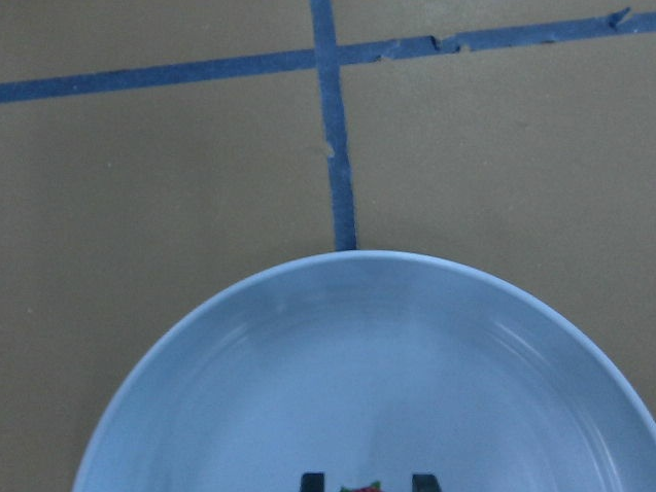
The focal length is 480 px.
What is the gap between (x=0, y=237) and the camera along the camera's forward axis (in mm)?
204

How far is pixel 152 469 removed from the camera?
17.3cm

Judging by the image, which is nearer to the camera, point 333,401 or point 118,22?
point 333,401

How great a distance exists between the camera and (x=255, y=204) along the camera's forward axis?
0.202 metres

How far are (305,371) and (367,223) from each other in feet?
0.211

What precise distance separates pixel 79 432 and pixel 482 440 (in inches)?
6.14

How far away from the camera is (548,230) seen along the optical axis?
19.3cm

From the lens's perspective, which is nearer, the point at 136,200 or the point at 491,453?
the point at 491,453

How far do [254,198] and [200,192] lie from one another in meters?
0.024

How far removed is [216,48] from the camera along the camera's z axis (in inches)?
8.48

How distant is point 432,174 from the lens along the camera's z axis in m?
0.200

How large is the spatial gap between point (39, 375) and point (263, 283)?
102mm

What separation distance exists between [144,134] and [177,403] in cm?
11.6

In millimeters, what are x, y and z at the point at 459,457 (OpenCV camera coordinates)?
(49, 79, 178)

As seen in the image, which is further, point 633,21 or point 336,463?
point 633,21

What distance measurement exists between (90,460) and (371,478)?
0.323 feet

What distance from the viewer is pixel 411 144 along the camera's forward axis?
0.203 m

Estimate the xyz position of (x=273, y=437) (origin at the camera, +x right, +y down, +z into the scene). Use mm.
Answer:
(-21, 73, 182)

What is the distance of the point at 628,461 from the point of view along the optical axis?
0.162 metres

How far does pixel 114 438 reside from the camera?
16.3 cm

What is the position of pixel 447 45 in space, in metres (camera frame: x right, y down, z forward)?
(0.053, -0.089, 0.211)
